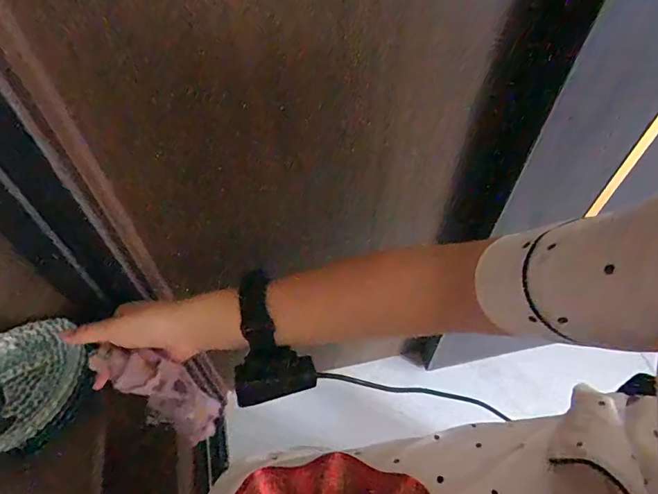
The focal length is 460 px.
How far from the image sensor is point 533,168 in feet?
1.515

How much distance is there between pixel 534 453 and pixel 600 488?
0.049 metres

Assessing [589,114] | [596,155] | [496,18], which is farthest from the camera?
[596,155]

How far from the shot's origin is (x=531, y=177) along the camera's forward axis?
47.3 centimetres

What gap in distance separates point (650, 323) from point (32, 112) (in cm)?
40.3

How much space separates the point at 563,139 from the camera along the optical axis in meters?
0.428

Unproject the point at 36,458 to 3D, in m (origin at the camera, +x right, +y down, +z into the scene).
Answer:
(-0.277, 0.200, 0.438)

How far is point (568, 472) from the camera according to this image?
0.359m

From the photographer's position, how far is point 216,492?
1.230ft

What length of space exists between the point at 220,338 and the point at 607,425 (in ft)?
1.094

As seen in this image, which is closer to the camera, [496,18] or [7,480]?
[496,18]

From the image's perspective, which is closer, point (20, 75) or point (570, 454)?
point (20, 75)

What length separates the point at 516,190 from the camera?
49.1 cm

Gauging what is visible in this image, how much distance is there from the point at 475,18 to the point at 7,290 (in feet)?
1.382

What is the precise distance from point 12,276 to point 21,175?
0.117 meters

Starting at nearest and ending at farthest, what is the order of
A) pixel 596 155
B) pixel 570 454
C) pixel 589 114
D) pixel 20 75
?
pixel 20 75
pixel 570 454
pixel 589 114
pixel 596 155

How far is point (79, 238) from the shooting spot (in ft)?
1.264

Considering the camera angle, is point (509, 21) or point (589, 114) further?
point (589, 114)

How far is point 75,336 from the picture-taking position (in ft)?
1.341

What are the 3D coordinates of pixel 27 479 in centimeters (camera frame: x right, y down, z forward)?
(-28.1, 21.6, 43.1)

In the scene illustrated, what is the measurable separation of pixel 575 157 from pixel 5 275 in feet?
1.738

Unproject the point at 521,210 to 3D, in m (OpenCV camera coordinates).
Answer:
(0.215, -0.041, 0.517)

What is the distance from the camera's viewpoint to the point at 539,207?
0.512 meters
